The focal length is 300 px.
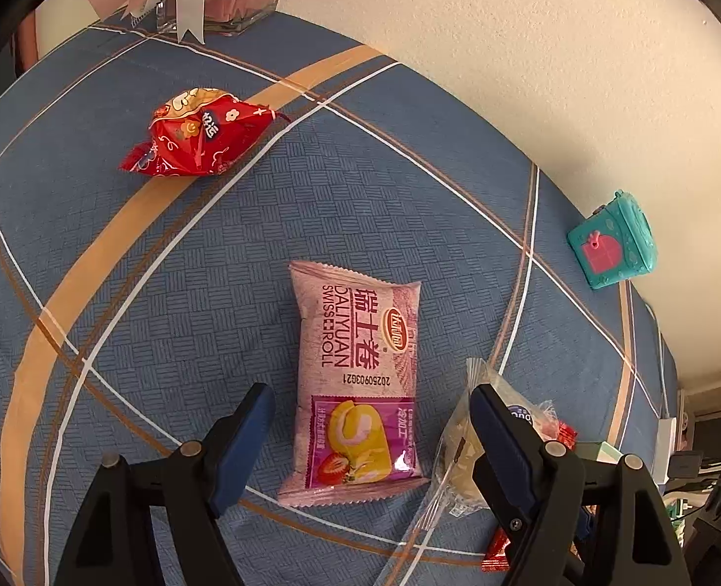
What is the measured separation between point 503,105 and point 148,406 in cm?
39.0

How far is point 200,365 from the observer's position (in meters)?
0.12

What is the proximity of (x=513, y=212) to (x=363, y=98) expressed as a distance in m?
0.16

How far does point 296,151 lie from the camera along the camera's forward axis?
0.563 feet

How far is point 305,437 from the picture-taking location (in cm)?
10.4

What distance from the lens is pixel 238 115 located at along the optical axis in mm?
111

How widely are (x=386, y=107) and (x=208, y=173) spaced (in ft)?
0.53

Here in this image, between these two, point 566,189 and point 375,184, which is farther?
point 566,189

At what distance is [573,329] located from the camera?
0.704 ft

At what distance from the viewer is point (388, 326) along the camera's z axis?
124 mm

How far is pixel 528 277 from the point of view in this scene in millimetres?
209

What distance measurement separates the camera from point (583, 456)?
16.2 cm

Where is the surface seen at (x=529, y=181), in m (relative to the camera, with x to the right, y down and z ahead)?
(0.176, -0.119, 0.265)

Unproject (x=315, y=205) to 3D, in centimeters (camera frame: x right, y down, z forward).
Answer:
(-2.5, -4.9, 16.4)

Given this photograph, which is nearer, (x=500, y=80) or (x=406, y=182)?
(x=406, y=182)

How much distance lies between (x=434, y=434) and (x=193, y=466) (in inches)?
4.91

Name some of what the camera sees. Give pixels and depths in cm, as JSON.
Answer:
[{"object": "red crinkled candy bag", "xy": [199, 133], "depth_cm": 11.6}, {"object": "pink Swiss roll packet", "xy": [357, 379], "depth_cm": 11.0}]

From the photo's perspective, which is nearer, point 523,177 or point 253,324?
point 253,324
